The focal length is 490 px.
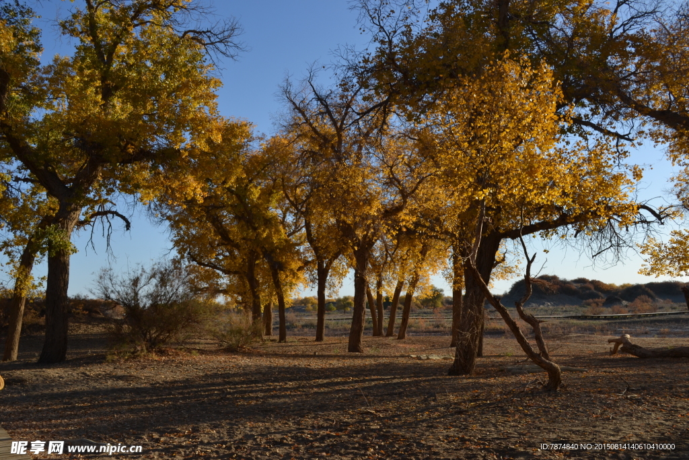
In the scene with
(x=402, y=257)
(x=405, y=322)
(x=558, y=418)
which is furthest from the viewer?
(x=405, y=322)

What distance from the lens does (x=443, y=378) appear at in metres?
10.4

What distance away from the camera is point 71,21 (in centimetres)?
1341

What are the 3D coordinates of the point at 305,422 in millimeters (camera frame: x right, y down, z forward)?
(-528, 2626, 6691)

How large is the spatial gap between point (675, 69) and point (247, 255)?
16.8 m

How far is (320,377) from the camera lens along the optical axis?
1095 cm

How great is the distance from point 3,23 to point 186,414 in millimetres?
10975

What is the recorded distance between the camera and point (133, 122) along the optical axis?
12422 mm

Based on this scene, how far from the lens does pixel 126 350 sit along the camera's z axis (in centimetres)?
1234

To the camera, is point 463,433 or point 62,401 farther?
point 62,401

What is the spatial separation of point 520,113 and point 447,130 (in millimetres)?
1369

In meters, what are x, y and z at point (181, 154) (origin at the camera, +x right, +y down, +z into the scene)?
(-4.35, -2.01, 13.09)

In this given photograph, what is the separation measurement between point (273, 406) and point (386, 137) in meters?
9.24

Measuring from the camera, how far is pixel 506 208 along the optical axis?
1023 centimetres

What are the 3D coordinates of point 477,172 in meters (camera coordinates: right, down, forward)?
(2.29, -0.99, 8.47)

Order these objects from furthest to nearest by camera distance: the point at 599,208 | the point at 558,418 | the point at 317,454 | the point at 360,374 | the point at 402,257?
1. the point at 402,257
2. the point at 360,374
3. the point at 599,208
4. the point at 558,418
5. the point at 317,454

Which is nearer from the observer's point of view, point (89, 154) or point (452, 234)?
point (452, 234)

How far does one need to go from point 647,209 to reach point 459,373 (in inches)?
234

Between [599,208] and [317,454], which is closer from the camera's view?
[317,454]

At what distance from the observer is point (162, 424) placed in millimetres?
6613

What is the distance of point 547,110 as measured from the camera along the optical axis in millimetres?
8023

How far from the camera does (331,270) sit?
22.4 m

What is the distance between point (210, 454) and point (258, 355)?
10230 millimetres
